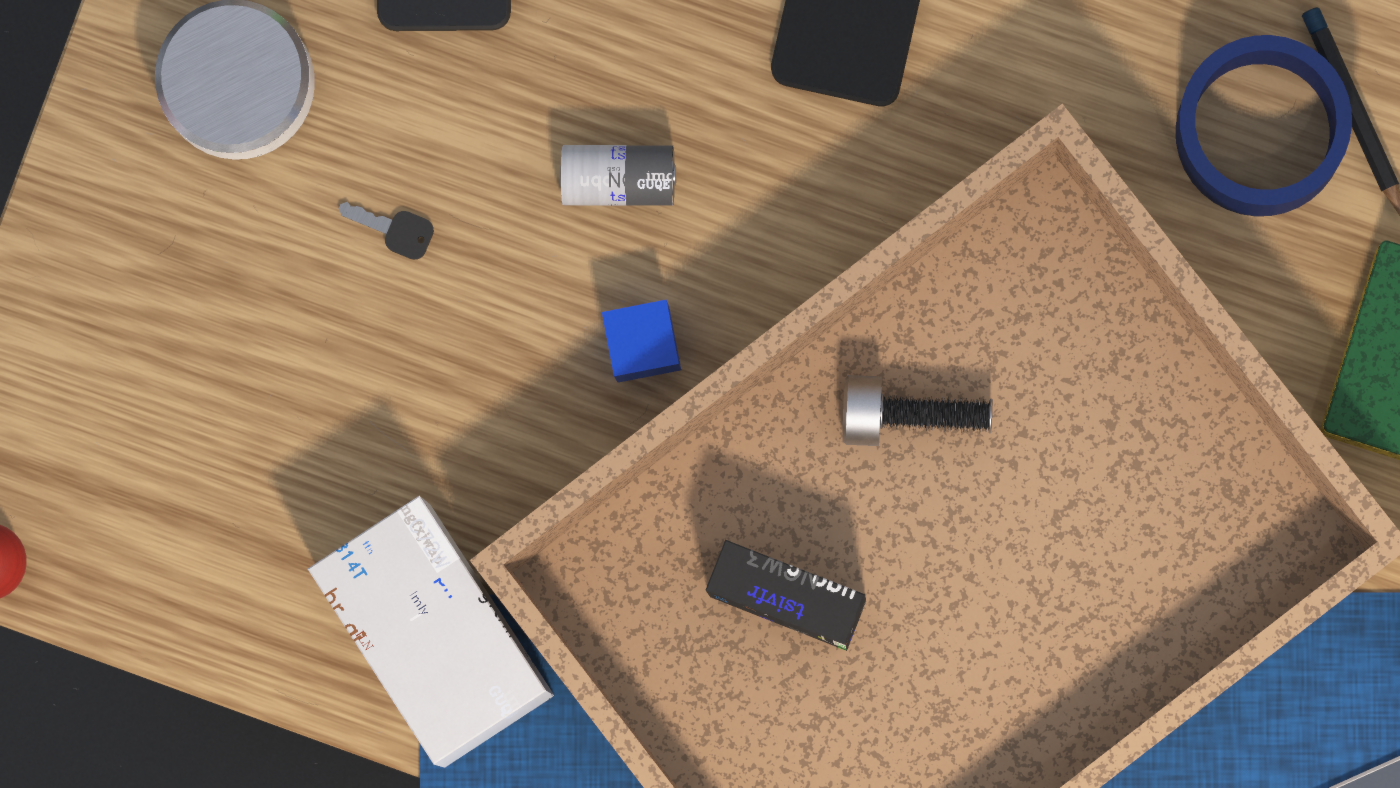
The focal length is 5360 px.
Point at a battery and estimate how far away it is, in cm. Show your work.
Pixel: (618, 175)
Endpoints: (561, 175), (675, 175)
Size in pixels = 675 − 561 = 114 px
True size ≈ 6.2 cm
Distance from the camera = focal length × true size / size in pixels = 5360 × 6.2 / 114 = 291.5 cm
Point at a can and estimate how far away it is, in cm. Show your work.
Pixel: (234, 79)
Endpoints: (178, 22), (291, 136)
Size in pixels = √((291 − 178)² + (136 − 22)²) = 161 px
True size ≈ 8.8 cm
Distance from the camera = focal length × true size / size in pixels = 5360 × 8.8 / 161 = 293.0 cm
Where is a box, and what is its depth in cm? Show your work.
Pixel: (430, 632)
Endpoints: (364, 531), (496, 733)
Size in pixels = √((496 − 364)² + (733 − 531)²) = 241 px
True size ≈ 13.0 cm
Distance from the camera = focal length × true size / size in pixels = 5360 × 13.0 / 241 = 289.1 cm
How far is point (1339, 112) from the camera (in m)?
2.89
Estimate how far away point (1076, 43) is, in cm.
294.9
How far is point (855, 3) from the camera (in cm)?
294.8
